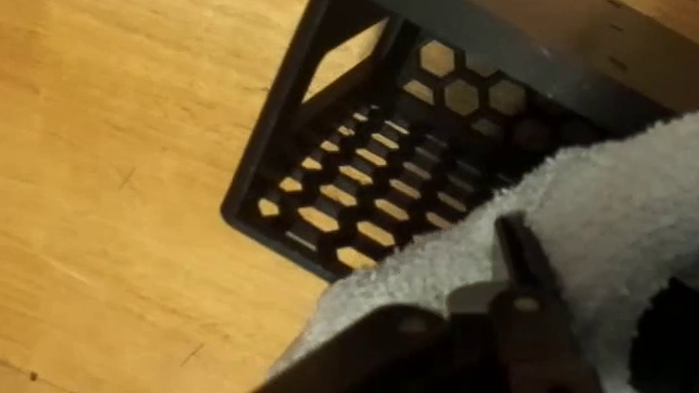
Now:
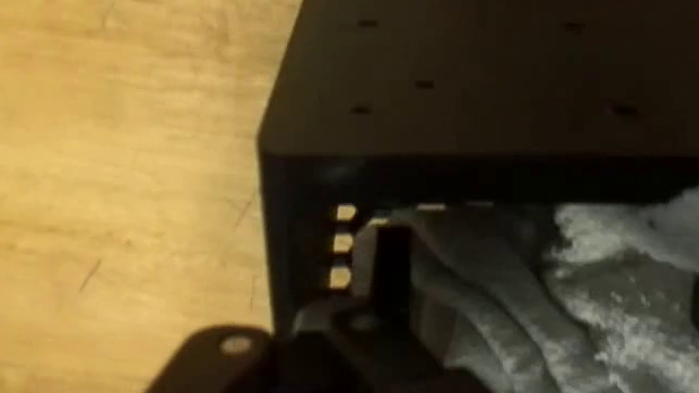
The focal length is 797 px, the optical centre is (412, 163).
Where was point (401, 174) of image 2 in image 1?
moved
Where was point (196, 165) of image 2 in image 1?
[292, 288]
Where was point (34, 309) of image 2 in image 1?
[144, 371]
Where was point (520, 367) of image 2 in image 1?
out of view
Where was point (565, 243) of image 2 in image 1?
out of view
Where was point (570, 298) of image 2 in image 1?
out of view
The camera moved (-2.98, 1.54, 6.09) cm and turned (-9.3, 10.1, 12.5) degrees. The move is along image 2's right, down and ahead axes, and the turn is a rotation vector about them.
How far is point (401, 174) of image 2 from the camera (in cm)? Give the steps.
Match in image 1: it moved, so can't triangulate
Estimated depth ≈ 13.5 cm
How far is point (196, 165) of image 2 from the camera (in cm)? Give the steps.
Match in image 1: (292, 288)
Lens distortion: small
With the camera's turn undone = (292, 288) rotated by (9.3, -10.1, -12.5) degrees = (164, 200)
Disparity in y = 200 − 165 = 35 px
Pixels from centre = 200 − 163 = 37 px
Depth = (focal length × move down − pixels from centre × move ahead) / disparity = (797 × 1.54 − 37 × 6.09) / 35 = (1227.38 − 225.33) / 35 = 1002.05 / 35 = 28.6 cm
